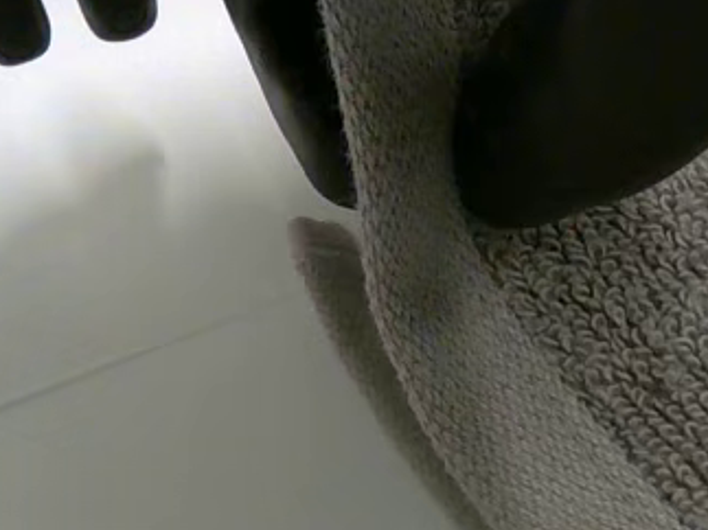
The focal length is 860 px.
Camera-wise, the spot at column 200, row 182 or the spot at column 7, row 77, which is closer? spot at column 200, row 182
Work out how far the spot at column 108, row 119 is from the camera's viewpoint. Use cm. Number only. 22.8
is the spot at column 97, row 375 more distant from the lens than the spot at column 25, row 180 nope
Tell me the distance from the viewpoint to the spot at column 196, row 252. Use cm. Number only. 18.5
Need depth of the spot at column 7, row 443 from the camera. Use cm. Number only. 16.0
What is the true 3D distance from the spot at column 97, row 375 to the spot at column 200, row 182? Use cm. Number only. 5.5
